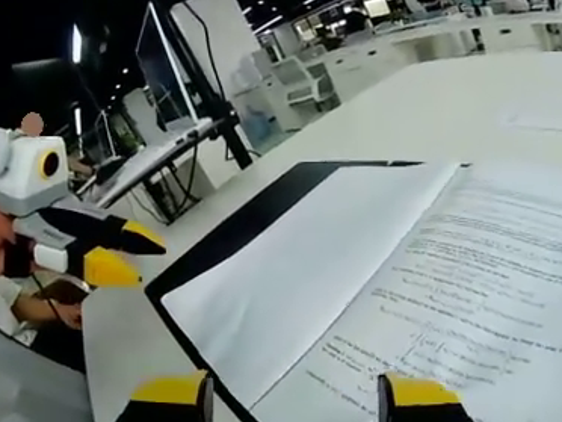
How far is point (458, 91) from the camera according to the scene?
1.759ft

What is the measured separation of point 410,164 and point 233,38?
187.80 inches

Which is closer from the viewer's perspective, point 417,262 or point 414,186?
point 417,262

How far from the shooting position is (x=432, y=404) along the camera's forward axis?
0.076 meters

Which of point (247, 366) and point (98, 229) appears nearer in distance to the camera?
point (247, 366)

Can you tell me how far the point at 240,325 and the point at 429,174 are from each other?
0.239 metres

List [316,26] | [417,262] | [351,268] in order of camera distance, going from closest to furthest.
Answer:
[417,262]
[351,268]
[316,26]

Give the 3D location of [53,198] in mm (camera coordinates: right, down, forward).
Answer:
(-221, -17, 255)

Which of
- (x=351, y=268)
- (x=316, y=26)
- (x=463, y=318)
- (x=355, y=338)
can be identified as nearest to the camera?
(x=463, y=318)

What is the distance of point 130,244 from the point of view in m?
0.287

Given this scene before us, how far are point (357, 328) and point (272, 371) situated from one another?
62 mm

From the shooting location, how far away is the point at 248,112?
415.5cm

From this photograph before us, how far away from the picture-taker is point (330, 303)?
0.222m

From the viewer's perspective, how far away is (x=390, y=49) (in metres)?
2.251

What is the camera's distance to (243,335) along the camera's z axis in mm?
233

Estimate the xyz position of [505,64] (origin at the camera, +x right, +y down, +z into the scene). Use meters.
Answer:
(0.552, -0.384, 0.593)

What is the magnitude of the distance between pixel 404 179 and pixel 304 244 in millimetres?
131

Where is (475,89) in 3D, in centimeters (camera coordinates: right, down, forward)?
(37.1, -24.4, 50.6)

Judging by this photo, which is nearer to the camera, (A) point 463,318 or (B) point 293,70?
(A) point 463,318

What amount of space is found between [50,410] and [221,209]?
0.388 metres

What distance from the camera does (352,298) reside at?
0.214 meters

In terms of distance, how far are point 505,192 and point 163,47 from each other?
52.8cm

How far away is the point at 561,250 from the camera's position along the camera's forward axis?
15.1 centimetres
